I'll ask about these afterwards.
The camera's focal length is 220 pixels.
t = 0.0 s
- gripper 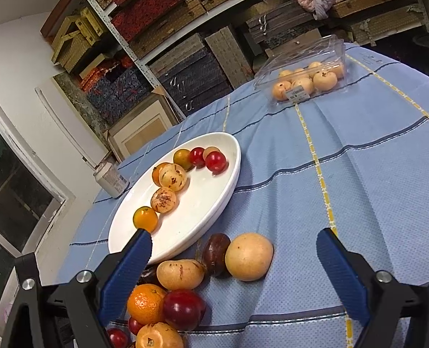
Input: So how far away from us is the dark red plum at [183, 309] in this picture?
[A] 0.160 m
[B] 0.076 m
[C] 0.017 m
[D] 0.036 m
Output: [A] 0.160 m
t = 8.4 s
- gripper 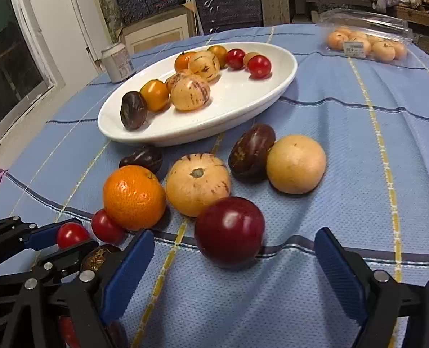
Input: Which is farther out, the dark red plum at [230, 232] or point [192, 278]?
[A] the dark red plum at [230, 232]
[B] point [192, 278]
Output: [B] point [192, 278]
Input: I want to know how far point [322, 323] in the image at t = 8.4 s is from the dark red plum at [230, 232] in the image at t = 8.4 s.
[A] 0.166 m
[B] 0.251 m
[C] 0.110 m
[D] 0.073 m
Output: [D] 0.073 m
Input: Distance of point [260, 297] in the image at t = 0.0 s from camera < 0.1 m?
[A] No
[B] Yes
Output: [A] No
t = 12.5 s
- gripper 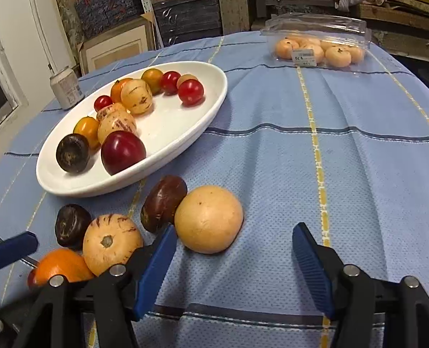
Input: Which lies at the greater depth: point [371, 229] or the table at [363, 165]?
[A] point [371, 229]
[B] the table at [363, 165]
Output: [B] the table at [363, 165]
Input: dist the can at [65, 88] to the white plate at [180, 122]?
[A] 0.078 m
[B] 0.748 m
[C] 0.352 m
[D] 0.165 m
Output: [C] 0.352 m
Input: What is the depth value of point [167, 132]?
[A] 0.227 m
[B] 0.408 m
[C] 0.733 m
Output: [A] 0.227 m
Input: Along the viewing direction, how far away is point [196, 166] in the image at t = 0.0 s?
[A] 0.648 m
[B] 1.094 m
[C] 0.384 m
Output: [C] 0.384 m
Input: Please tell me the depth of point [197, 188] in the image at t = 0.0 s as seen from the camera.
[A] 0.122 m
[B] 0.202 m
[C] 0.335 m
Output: [C] 0.335 m
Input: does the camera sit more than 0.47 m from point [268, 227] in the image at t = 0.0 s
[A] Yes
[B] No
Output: [B] No
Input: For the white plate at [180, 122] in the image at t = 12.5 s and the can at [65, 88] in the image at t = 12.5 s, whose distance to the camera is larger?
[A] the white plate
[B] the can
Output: [B] the can
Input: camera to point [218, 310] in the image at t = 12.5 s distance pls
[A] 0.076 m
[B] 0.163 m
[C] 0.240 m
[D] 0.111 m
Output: [D] 0.111 m
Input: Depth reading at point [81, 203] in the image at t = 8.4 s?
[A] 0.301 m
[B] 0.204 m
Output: [B] 0.204 m
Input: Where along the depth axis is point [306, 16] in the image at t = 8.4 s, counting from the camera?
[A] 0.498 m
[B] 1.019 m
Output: [B] 1.019 m
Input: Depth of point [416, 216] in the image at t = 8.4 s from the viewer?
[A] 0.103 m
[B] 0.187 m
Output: [A] 0.103 m
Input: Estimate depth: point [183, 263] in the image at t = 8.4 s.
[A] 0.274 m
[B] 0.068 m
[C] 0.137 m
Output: [C] 0.137 m
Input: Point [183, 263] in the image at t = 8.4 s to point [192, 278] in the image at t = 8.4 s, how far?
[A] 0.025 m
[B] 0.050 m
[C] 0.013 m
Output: [C] 0.013 m
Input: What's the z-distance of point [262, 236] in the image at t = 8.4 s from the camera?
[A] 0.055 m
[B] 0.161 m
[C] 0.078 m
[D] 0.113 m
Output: [D] 0.113 m
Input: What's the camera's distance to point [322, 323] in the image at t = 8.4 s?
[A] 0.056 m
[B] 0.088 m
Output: [B] 0.088 m
